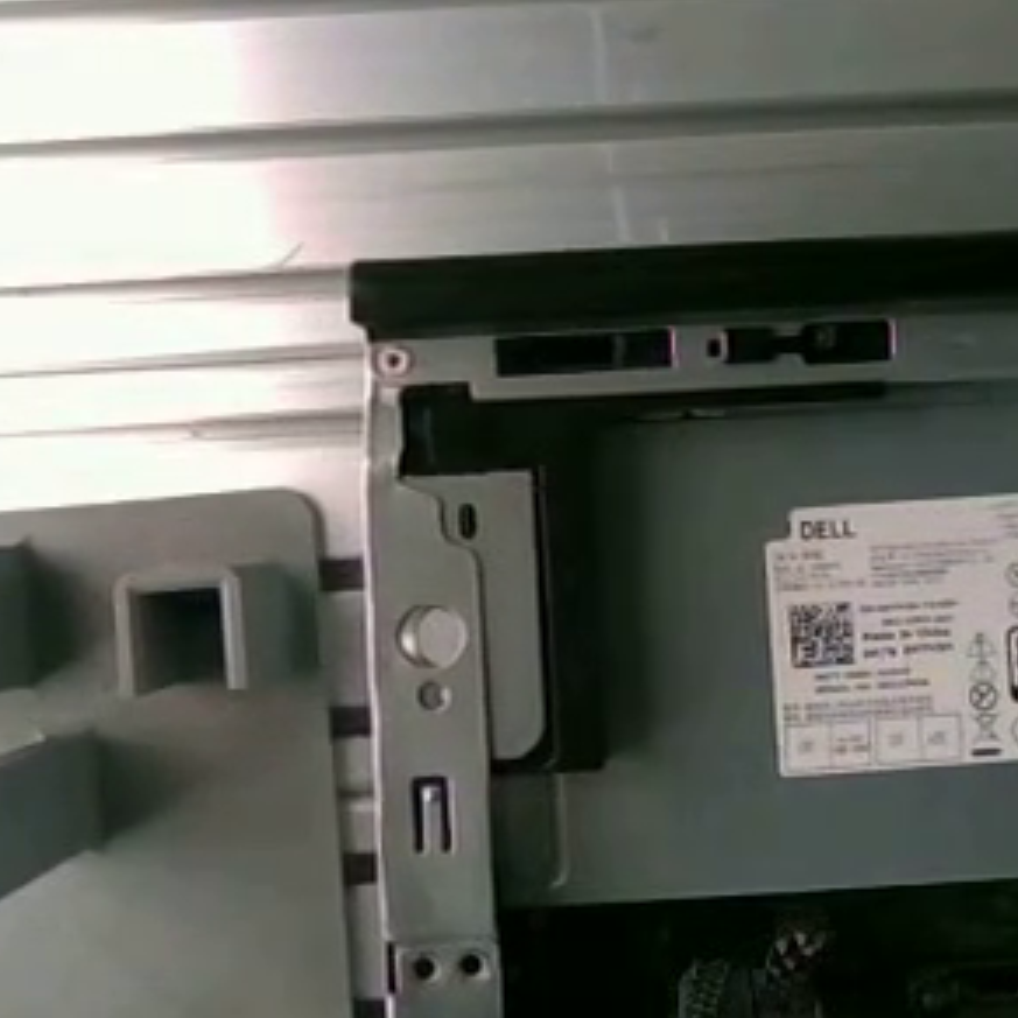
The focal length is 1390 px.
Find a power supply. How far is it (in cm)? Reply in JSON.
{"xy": [949, 641], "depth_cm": 22.1}
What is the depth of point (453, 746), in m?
0.206
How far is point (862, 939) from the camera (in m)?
0.358
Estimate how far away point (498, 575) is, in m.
0.208
